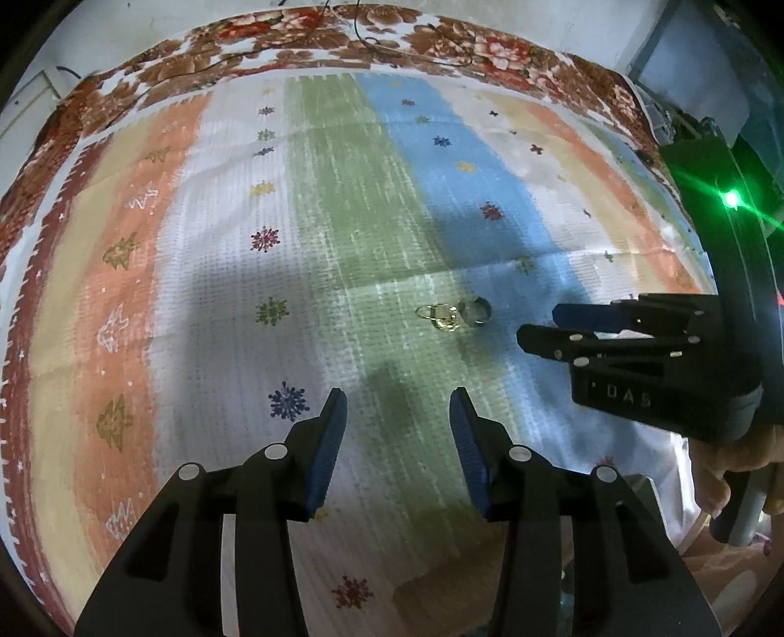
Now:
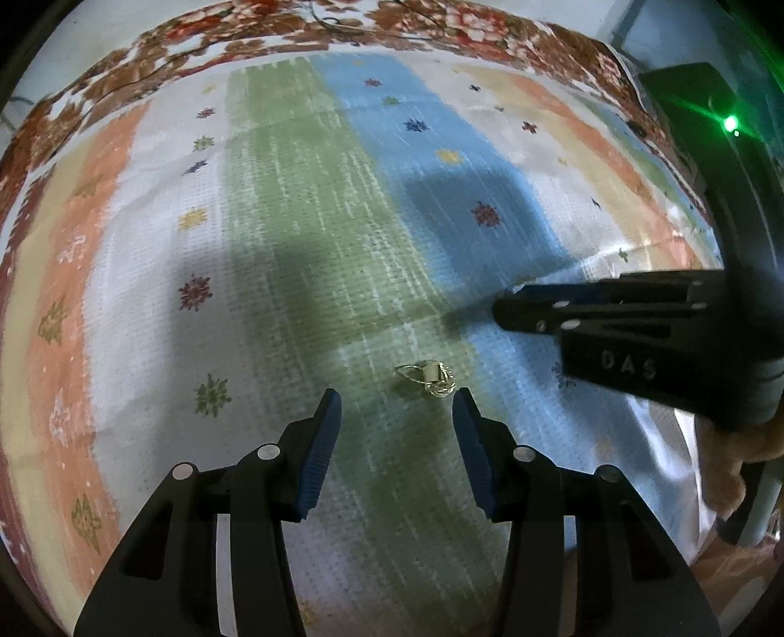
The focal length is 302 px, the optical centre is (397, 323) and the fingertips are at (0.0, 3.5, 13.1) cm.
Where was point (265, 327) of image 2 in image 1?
[321, 268]
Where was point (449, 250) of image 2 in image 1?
[461, 233]
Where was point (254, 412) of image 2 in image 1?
[307, 323]
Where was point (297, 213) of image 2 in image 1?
[348, 195]
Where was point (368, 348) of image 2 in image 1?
[397, 288]
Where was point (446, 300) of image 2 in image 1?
[457, 264]
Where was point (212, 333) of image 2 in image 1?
[278, 268]
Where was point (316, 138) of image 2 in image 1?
[363, 143]
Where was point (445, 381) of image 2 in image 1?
[452, 319]
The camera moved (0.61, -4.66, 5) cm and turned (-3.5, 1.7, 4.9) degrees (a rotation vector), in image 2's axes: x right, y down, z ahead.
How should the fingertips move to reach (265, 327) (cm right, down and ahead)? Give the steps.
In image 1: (321, 268)
Lens distortion: small
Without the rotation = (321, 268) rotated by (3.5, -1.7, -4.9) degrees = (305, 255)
Shift in y = 255 − 327 = -72 px
Pixels from centre = 255 − 323 = -68 px
Depth = (focal length × move down − pixels from centre × move ahead) / shift = (302 × (-4.66) − (-68) × 5) / (-72) = (-1407.32 − (-340)) / (-72) = -1067.32 / (-72) = 14.8 cm
Right of the camera ≈ -7.0 cm
Down from the camera ≈ 0.2 cm
Offset = (right, down, depth) − fingertips = (-7.0, 0.2, 14.8) − (0.0, 3.5, 13.1) = (-7.0, -3.3, 1.7) cm
Is that point where the fingertips would close? no
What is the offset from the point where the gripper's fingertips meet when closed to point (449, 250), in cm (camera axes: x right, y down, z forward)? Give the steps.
In image 1: (461, 233)
Lens distortion: too large to triangulate
Depth ≈ 17.8 cm
Right of the camera ≈ 3.2 cm
Down from the camera ≈ -4.5 cm
Offset = (right, down, depth) − fingertips = (3.2, -4.5, 17.8) − (0.0, 3.5, 13.1) = (3.2, -8.0, 4.7) cm
Is that point where the fingertips would close? no
